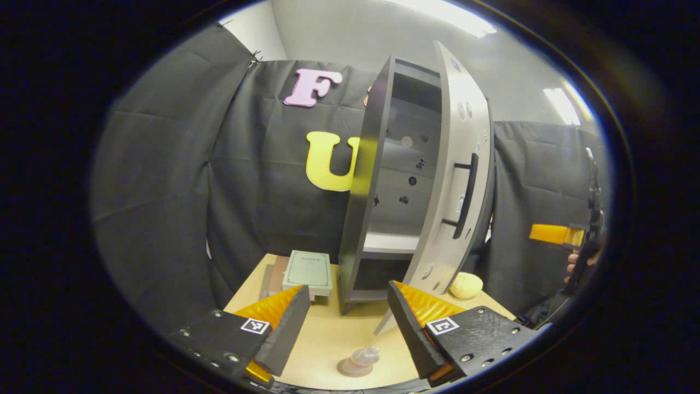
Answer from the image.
estimated depth of the spot at (x=274, y=231) - 85.0 centimeters
depth reading for the pale shelf at pixel (x=391, y=242) - 51.5 centimeters
the dark cabinet at pixel (x=361, y=219) range from camera - 45.6 centimeters
estimated depth of the spot at (x=271, y=193) - 81.8 centimeters
the spot at (x=418, y=210) range from camera - 76.5 centimeters
the spot at (x=313, y=315) depth from viewpoint - 49.5 centimeters
Distance (the pale shelf at pixel (x=391, y=242), the dark cabinet at pixel (x=361, y=219)) - 14.6 centimeters
the spot at (x=435, y=173) observed depth - 74.9 centimeters
